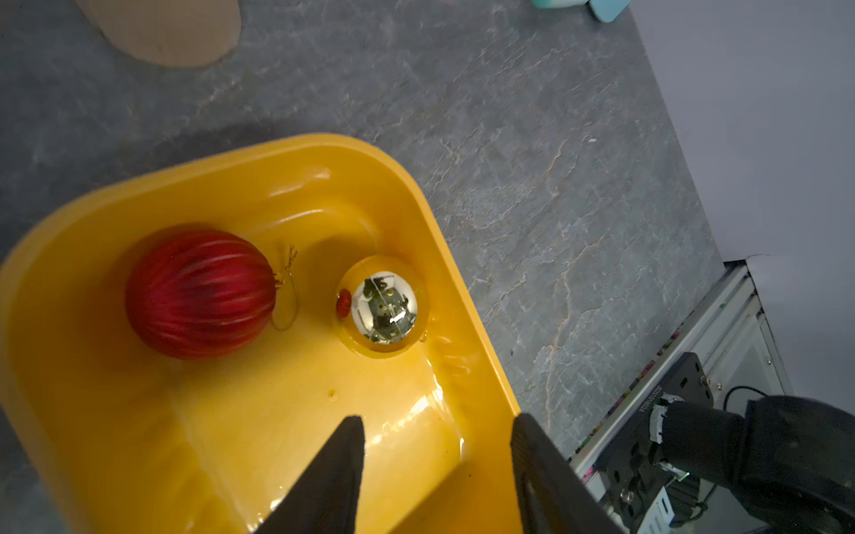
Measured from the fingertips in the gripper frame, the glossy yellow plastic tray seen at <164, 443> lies 5.2 inches to the left, 2.1 inches down and 1.3 inches forward.
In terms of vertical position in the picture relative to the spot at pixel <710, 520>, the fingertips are further up.
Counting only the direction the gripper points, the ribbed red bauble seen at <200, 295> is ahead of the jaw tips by 1.8 inches.
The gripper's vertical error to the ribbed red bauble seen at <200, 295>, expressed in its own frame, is 0.8 inches up.
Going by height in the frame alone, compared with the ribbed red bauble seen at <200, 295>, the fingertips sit lower.
